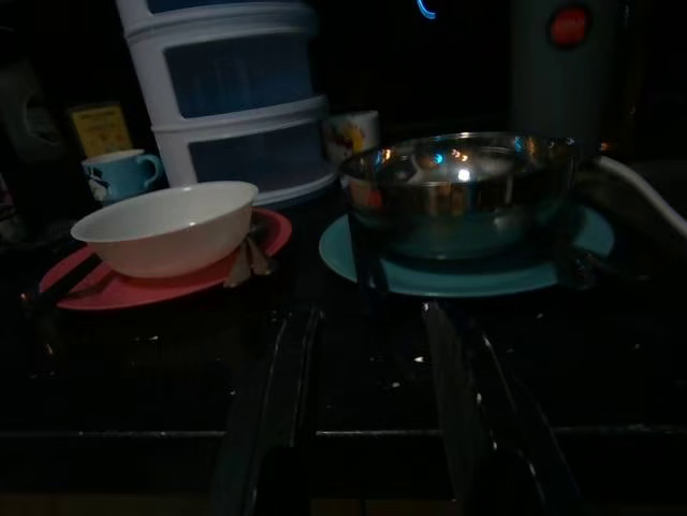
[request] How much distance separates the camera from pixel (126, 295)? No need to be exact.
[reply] 13 inches
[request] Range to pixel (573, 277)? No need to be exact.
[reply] 10 inches
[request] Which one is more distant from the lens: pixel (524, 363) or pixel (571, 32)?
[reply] pixel (571, 32)
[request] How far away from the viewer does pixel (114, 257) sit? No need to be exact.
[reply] 13 inches
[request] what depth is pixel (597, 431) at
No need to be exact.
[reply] 7 inches
